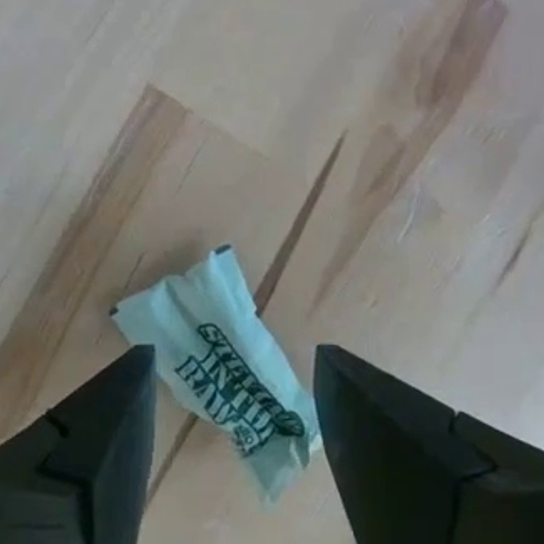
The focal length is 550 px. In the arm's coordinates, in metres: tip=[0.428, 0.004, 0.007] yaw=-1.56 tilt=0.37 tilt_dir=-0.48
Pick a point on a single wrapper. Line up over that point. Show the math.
Single wrapper: pixel (230, 372)
Spot straight below the gripper: (238, 367)
Gap right in the picture ≈ -0.002 m
Gap up in the picture ≈ -0.001 m
Picture right, in the arm's axes = (cos(yaw), sin(yaw)) = (cos(-1.56), sin(-1.56)) = (0.011, -1.000)
Picture up, in the arm's axes = (-sin(yaw), cos(yaw)) = (1.000, 0.011)
Move = gap right × picture right + gap up × picture up = -0.002 × (0.011, -1.000) + (-0.001) × (1.000, 0.011) = (-0.001, 0.002) m
Goal = tip + move = (0.428, 0.004) + (-0.001, 0.002) = (0.427, 0.006) m
Length of the move = √((-0.001)² + 0.002²) = 0.002 m
Lined up already (within 0.02 m)? 0.002 < 0.02, so yes
